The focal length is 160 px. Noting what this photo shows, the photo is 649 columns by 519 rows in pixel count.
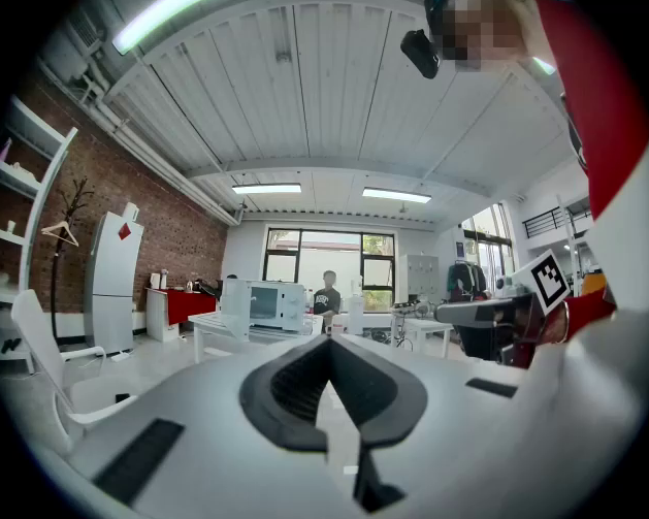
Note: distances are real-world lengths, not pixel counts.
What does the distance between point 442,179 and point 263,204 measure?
3610 mm

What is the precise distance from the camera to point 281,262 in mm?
3902

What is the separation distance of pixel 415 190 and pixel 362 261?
2.080 m

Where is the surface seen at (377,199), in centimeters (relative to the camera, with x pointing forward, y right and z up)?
(303.2, 109.2, 125.2)

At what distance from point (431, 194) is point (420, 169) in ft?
2.806

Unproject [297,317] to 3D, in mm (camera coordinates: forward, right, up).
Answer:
(740, -134, -288)

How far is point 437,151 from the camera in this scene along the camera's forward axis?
5.229 feet

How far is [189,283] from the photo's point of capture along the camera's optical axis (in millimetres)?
2103

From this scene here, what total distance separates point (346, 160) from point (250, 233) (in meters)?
2.929

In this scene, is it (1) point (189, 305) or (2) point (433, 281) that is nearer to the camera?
(1) point (189, 305)

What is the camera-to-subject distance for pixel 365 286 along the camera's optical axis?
383.8 cm

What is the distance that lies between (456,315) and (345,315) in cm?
338.0

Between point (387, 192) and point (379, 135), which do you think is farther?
point (387, 192)

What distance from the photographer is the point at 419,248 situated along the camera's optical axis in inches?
148.88

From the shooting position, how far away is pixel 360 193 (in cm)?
285.8

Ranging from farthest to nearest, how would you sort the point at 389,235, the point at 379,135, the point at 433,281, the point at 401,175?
1. the point at 389,235
2. the point at 433,281
3. the point at 401,175
4. the point at 379,135

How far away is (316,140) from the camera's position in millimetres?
1739

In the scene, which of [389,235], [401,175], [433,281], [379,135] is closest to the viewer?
[379,135]

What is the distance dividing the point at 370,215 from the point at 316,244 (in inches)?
62.32

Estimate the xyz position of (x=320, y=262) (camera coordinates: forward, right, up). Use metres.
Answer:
(3.924, -0.105, -0.079)

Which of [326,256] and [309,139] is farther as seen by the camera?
[326,256]

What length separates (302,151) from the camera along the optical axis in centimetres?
191.8

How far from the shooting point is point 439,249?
3.772 metres
